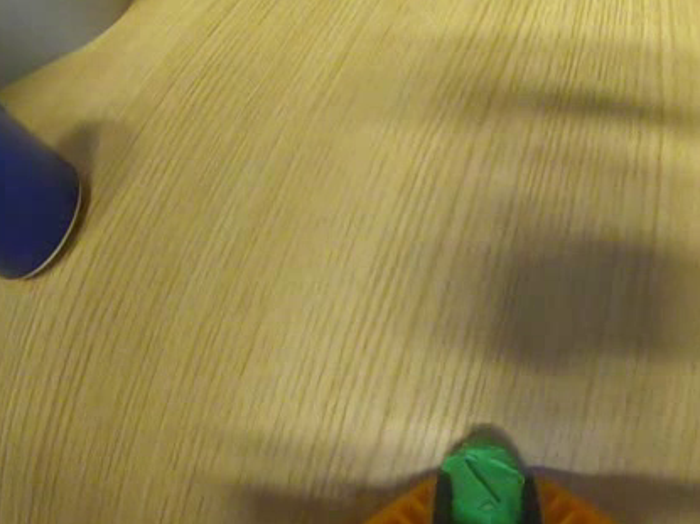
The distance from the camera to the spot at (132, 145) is 9.2 in.
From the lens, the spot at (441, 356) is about 6.2 in away.
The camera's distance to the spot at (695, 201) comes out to 6.0 in.
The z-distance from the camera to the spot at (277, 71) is 8.9 in.
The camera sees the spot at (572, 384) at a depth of 5.6 in.
